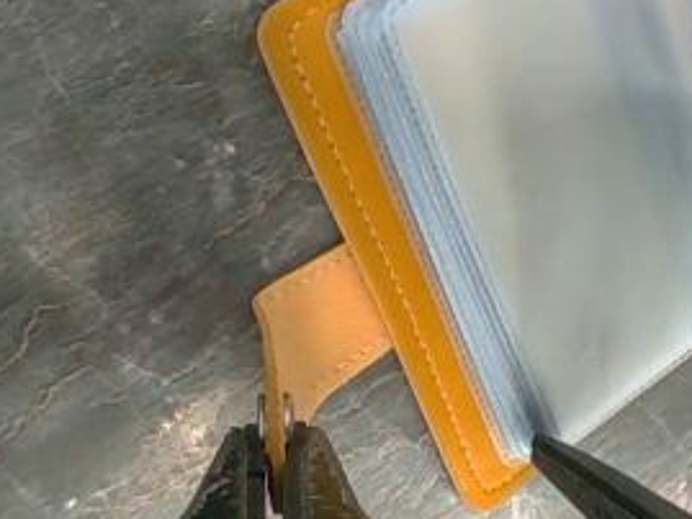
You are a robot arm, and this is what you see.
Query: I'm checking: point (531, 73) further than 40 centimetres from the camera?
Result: No.
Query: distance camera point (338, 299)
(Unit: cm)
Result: 16.9 centimetres.
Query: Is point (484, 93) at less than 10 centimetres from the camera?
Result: No.
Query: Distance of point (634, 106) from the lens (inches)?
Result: 7.3 inches.
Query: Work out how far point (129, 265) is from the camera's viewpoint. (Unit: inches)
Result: 5.9 inches.
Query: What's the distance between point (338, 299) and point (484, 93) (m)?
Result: 0.041 metres.
